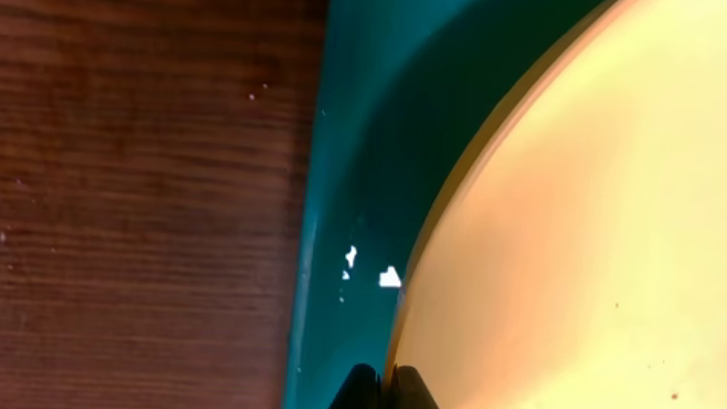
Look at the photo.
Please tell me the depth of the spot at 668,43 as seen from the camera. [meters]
Estimated at 0.101 meters.
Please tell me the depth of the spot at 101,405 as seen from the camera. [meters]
Estimated at 0.175 meters.
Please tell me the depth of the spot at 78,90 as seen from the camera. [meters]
Estimated at 0.127 meters.
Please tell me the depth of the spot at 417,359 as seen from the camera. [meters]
Estimated at 0.108 meters.
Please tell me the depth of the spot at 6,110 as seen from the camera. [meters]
Estimated at 0.129 meters.
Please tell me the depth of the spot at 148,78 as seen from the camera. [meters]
Estimated at 0.125 meters.
